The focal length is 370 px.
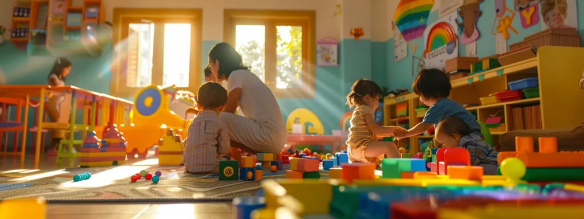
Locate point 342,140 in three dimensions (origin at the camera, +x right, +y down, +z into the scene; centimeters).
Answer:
(64, 39, 466)

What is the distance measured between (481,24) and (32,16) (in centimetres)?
576

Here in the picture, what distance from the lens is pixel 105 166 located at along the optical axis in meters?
2.66

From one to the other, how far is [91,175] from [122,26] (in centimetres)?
415

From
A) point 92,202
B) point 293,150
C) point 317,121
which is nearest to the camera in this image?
point 92,202

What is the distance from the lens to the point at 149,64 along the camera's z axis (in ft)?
18.1

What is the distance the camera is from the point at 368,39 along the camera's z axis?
5355 mm

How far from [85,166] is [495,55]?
10.6 ft

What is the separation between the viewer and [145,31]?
18.4 ft

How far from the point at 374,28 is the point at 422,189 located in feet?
16.7

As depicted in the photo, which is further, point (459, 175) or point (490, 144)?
point (490, 144)

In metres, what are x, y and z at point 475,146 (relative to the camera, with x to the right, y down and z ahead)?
(0.85, 0.17, 1.72)

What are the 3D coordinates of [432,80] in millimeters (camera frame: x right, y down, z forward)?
(784, -164, 2062)

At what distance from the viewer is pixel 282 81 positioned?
5617mm

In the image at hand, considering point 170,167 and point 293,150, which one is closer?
point 170,167

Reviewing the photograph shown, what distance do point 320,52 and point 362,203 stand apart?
200 inches

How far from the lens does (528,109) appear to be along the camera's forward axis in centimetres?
257

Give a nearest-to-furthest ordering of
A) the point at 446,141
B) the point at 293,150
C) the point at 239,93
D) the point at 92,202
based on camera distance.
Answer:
1. the point at 92,202
2. the point at 446,141
3. the point at 239,93
4. the point at 293,150

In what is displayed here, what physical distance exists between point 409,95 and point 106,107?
3421 millimetres

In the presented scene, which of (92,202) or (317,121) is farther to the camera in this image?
(317,121)

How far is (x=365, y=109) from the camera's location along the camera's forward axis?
240 centimetres

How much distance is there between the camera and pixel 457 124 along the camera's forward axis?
1.83 m

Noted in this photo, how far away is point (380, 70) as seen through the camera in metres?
5.50
